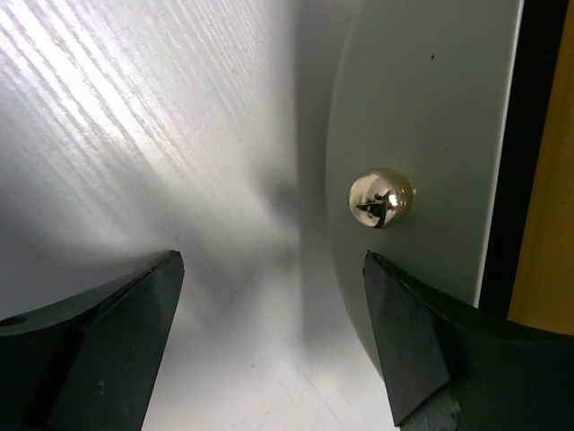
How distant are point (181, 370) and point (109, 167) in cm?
9.9

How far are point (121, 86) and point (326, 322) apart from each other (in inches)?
6.75

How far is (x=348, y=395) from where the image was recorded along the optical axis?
0.259 meters

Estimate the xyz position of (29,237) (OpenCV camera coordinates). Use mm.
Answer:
(-86, 6, 116)

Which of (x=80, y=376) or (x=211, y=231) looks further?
(x=211, y=231)

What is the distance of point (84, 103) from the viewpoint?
11.7cm

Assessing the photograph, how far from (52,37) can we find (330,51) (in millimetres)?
118

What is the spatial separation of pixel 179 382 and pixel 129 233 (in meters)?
0.079

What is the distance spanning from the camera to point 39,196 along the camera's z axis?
115mm

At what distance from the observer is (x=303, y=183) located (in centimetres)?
18.4

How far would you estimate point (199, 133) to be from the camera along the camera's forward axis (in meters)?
0.143

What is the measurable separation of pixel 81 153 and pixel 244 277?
0.295ft

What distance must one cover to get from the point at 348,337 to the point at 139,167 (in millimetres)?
178

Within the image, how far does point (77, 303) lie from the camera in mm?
88

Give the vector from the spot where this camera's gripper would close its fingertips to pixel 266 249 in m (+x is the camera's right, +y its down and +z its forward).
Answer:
(-0.004, -0.002, 0.030)

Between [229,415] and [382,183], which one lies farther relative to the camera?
[229,415]

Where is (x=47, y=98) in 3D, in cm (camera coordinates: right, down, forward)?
(-7.6, -3.9, 11.0)

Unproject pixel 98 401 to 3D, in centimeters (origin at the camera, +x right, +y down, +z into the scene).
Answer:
(-4.5, 4.3, 8.3)

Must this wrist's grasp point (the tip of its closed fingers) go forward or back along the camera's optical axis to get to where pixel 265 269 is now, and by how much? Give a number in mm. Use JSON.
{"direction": "forward", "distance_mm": 32}

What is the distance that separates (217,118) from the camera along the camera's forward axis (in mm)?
146

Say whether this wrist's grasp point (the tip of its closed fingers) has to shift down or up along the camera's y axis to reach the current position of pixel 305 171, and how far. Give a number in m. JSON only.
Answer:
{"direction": "up", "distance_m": 0.042}

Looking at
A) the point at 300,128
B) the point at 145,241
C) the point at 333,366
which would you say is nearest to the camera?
the point at 145,241

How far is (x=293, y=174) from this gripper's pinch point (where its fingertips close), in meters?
0.050

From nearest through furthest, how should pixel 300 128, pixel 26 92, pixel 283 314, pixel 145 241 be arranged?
pixel 26 92 < pixel 145 241 < pixel 300 128 < pixel 283 314

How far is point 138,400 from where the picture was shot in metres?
0.106

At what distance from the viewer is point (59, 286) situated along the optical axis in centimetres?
12.5

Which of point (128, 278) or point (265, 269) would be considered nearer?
point (128, 278)
